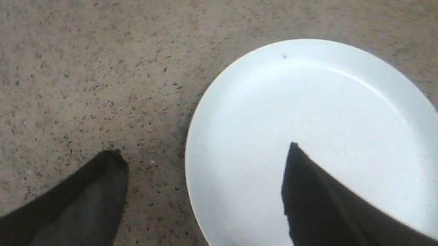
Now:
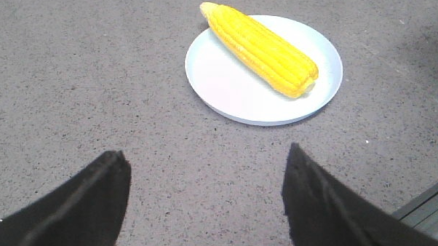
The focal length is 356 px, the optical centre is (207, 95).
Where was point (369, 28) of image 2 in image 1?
out of view
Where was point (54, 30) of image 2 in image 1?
out of view
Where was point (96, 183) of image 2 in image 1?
on the gripper
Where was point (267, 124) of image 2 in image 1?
out of view
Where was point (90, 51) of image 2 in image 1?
[0, 85]
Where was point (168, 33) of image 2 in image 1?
[152, 54]
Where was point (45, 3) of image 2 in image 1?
out of view
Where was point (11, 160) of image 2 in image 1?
out of view
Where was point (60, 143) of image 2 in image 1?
out of view
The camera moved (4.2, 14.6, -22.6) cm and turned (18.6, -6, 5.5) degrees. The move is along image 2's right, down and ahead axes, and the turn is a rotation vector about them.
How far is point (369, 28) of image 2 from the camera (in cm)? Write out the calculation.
Same point in image 1: out of view, so can't triangulate
Estimated depth ~ 49.1 cm
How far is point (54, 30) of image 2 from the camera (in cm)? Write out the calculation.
Same point in image 1: out of view, so can't triangulate
Estimated depth ~ 50.9 cm
